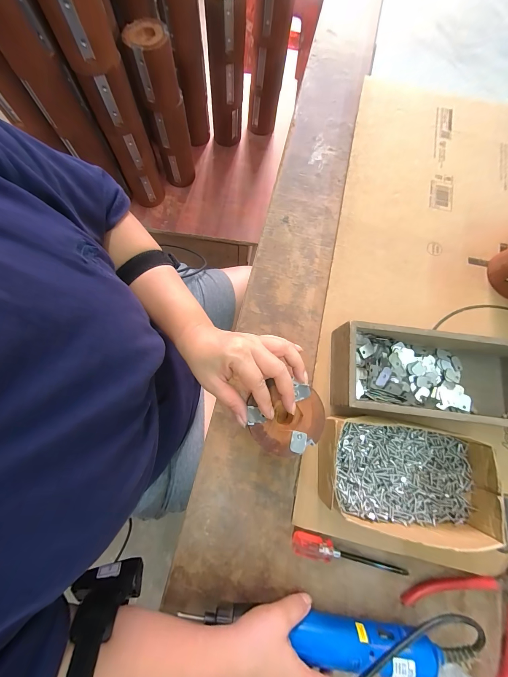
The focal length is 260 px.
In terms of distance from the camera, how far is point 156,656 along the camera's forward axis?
9.43 inches

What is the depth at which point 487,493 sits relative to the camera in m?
0.33

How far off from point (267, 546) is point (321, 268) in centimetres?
38.5

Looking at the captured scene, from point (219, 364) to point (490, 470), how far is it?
1.062ft

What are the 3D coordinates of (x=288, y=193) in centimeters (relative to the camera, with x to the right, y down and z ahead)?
(5.5, -24.5, 43.9)

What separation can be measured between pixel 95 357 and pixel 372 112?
57.9 cm

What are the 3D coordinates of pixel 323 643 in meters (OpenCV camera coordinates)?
(0.070, 0.316, 0.297)

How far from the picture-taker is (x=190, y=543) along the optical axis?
0.33m

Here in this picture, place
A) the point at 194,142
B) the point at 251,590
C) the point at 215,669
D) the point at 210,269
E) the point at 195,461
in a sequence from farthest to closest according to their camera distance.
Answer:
the point at 194,142
the point at 210,269
the point at 195,461
the point at 251,590
the point at 215,669

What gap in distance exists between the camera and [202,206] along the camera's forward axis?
67.5 cm

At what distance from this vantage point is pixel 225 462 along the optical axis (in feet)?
1.16

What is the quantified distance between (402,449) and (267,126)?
0.82m

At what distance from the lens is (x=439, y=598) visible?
0.34 m

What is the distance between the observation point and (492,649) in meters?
0.34

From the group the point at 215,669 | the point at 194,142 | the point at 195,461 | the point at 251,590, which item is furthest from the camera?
the point at 194,142

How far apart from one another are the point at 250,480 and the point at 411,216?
0.46 meters

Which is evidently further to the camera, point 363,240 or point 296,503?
point 363,240

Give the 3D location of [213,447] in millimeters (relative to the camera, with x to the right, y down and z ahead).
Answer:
(-56, 144, 356)

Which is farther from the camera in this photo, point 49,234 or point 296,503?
point 296,503

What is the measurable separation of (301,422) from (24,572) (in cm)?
22.7

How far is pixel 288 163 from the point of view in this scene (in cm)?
44.9

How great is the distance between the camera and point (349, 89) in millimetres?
485

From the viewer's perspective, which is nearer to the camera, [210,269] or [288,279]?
[288,279]
